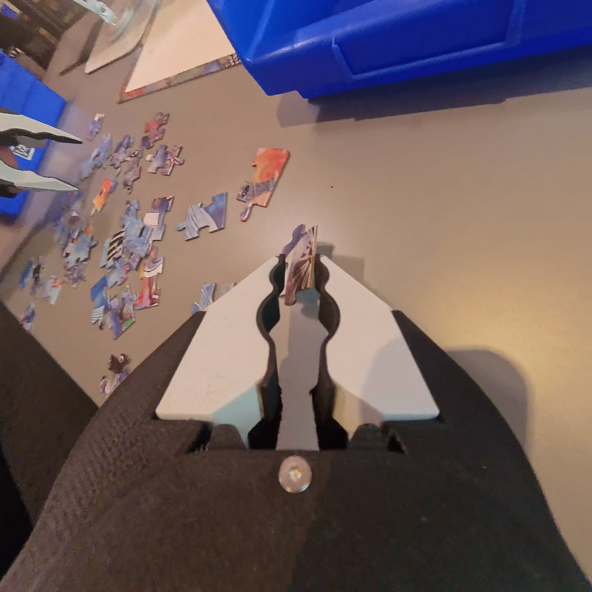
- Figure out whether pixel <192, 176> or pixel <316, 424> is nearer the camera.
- pixel <316, 424>
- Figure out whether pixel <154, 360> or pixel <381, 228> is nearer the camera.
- pixel <154, 360>
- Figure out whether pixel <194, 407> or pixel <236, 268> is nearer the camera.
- pixel <194, 407>
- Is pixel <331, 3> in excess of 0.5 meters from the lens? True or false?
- false
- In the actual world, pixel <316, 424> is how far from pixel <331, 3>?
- 0.294 meters
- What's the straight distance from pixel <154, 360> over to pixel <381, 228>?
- 0.128 meters
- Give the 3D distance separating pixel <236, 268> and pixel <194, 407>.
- 0.150 meters
